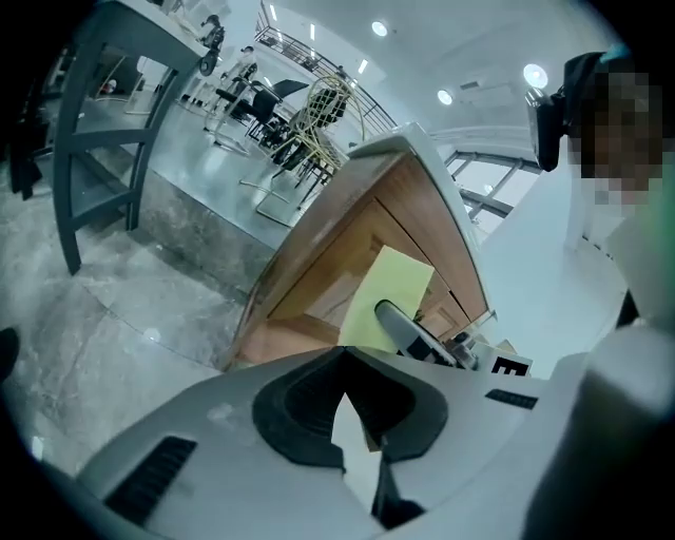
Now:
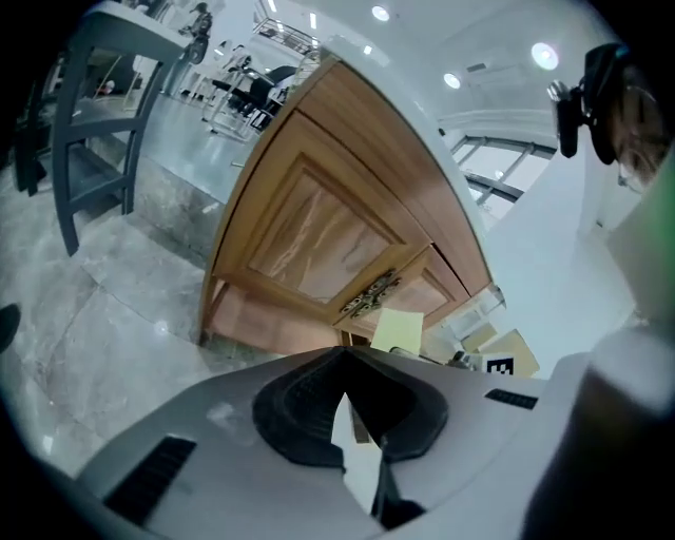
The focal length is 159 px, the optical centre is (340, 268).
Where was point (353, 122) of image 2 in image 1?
[419, 213]
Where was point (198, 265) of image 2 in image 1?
[212, 288]
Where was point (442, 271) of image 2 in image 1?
[452, 306]
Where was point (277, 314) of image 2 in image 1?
[297, 338]
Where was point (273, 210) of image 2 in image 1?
[340, 273]
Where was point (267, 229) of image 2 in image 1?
[330, 286]
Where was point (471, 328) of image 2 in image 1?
hidden
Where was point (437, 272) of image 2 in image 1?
[449, 308]
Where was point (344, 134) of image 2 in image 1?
[410, 221]
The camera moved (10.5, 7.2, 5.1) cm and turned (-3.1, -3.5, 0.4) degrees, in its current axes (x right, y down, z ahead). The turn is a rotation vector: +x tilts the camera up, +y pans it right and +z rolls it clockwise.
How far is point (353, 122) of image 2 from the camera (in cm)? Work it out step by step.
Match in image 1: (419, 213)
Lens distortion: too large to triangulate
Depth by eye ≈ 13.8 cm
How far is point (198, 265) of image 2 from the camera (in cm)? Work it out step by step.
Match in image 1: (212, 288)
Lens distortion: too large to triangulate
Depth by eye ≈ 57.4 cm
